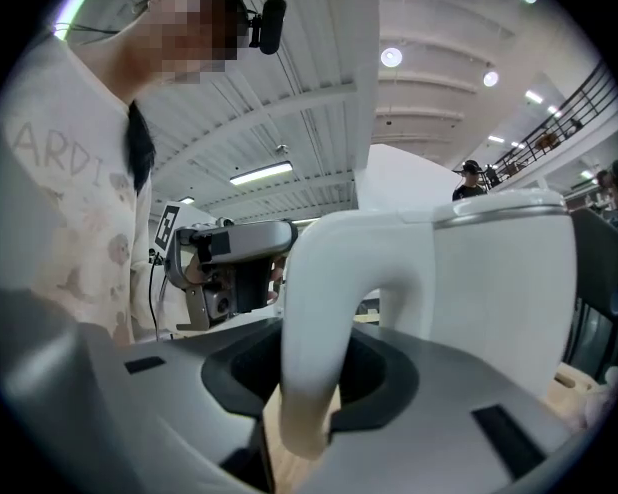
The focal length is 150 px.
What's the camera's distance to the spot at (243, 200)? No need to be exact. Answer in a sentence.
The depth is 12 ft.
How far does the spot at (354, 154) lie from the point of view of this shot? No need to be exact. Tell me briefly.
Looks like 7 ft.
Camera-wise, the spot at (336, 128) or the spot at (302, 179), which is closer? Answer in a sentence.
Pretty sure it's the spot at (336, 128).
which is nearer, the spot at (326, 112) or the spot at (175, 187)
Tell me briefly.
The spot at (326, 112).
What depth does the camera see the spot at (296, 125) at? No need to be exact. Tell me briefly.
6 ft.
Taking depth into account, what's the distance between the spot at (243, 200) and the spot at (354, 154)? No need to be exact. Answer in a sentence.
I'd say 9 ft.
